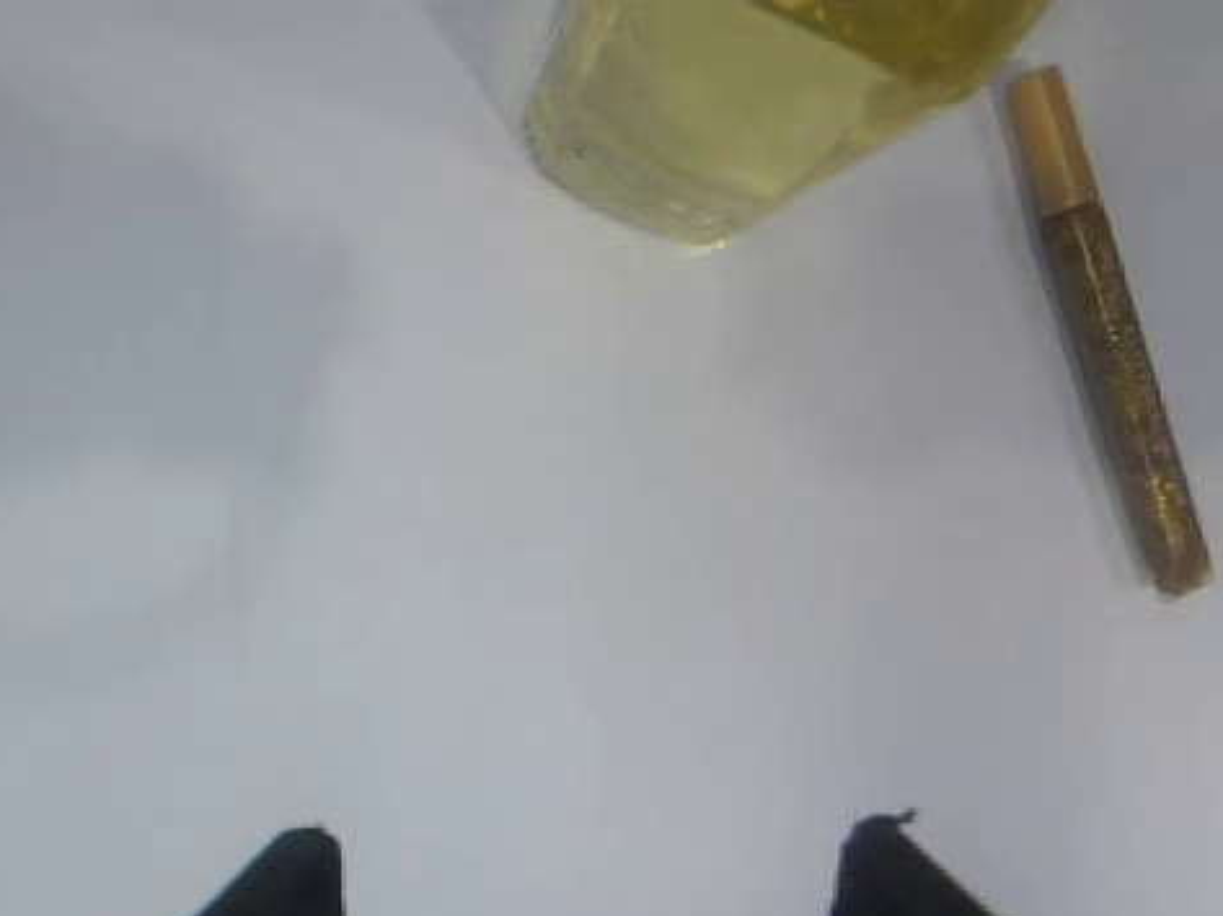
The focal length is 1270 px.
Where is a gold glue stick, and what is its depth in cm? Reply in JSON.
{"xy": [1107, 322], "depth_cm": 30.2}
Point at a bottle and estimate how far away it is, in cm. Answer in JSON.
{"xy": [748, 89], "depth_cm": 18.9}
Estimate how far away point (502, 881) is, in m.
0.295
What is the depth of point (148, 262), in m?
0.270
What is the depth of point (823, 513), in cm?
30.3
